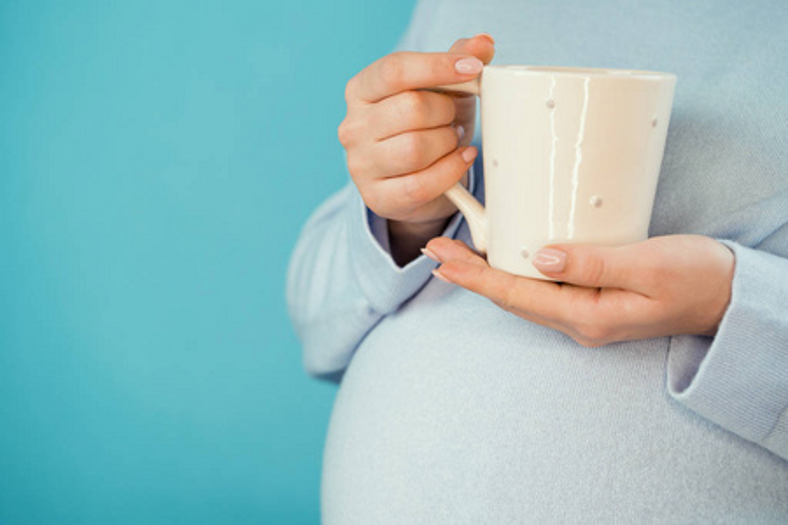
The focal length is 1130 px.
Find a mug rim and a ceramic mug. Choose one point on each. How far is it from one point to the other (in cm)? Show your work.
Mug rim: at (582, 72), depth ~ 56.3 cm
Ceramic mug: at (564, 158), depth ~ 52.0 cm
Gap in the image plane ~ 4.9 cm
Depth gap = 56.3 - 52.0 = 4.3 cm
Distance = sqrt(gap in the image plane**2 + depth gap**2) = sqrt(4.9**2 + 4.3**2) = 6.5 cm
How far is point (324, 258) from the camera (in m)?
0.800
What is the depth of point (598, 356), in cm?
59.5
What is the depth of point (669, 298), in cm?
52.2
